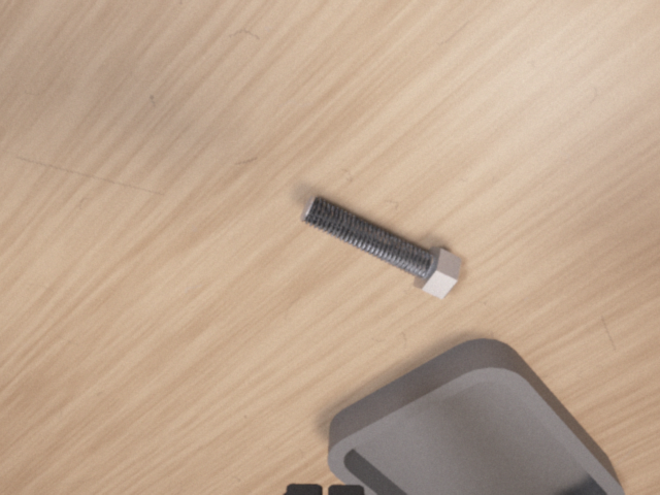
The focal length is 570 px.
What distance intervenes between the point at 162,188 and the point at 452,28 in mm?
107

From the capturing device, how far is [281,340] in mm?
229

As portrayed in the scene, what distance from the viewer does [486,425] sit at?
0.806ft

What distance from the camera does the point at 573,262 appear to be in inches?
8.05

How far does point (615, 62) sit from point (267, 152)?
0.109 meters

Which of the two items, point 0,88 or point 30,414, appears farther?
point 30,414

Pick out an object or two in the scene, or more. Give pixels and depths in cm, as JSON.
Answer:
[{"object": "tray", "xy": [467, 432], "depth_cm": 24.9}, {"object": "bolt", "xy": [387, 246], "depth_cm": 19.2}]

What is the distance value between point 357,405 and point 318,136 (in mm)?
120

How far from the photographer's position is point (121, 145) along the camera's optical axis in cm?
18.9

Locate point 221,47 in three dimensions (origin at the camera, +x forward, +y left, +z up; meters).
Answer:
(0.171, 0.032, 0.059)

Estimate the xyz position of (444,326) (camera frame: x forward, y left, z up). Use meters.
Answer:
(0.222, -0.045, -0.031)

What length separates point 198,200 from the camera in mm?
198

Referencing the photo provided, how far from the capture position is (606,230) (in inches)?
7.76

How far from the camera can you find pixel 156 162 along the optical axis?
19.1 centimetres

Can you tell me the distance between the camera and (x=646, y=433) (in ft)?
0.816

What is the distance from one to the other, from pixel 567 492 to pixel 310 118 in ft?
0.701
